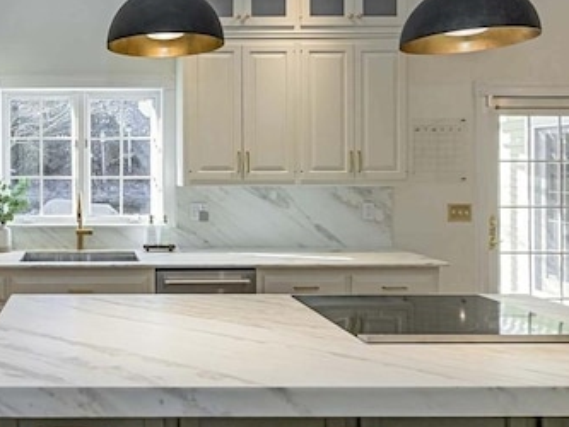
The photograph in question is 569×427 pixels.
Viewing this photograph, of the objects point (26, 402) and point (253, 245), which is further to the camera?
point (253, 245)

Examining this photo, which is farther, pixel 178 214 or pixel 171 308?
pixel 178 214

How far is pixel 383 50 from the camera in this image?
4264 mm

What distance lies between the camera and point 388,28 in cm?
427

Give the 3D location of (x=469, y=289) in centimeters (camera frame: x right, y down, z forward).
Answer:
(118, 48, 479)

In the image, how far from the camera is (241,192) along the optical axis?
460 cm

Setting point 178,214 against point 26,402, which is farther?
point 178,214

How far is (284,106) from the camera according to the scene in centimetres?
422

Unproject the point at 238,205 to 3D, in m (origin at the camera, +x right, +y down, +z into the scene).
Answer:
(-0.31, -0.05, 4.62)

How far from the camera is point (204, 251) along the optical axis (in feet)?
14.6

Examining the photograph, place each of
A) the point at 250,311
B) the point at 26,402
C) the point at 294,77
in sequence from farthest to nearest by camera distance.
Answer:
1. the point at 294,77
2. the point at 250,311
3. the point at 26,402

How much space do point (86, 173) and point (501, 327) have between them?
3030mm

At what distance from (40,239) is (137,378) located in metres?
3.03

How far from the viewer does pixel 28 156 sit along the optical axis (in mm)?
4479

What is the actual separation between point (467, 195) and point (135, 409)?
3.54 m

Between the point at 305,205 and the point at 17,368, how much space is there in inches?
121

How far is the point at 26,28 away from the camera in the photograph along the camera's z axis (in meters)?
4.33

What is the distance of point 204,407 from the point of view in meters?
1.63

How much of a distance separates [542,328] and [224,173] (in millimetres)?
2296

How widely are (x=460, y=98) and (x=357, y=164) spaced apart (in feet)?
3.05

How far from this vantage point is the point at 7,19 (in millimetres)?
4312

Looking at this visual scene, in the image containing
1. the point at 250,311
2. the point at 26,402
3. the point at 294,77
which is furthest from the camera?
the point at 294,77

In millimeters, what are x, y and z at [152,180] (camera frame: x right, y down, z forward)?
(-877, -222, 4606)
